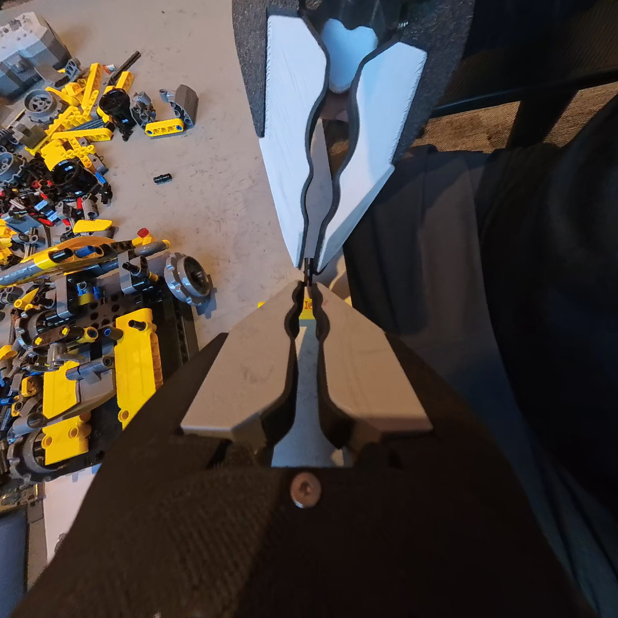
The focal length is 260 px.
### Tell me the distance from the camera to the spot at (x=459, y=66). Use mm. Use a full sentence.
Along the camera's viewing axis, the spot at (x=459, y=66) is 266 mm out.

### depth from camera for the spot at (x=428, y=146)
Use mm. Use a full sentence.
The image puts the spot at (x=428, y=146) at a depth of 331 mm.

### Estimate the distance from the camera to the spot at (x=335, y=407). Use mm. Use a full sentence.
From the viewpoint of this photo, the spot at (x=335, y=407) is 69 mm away.

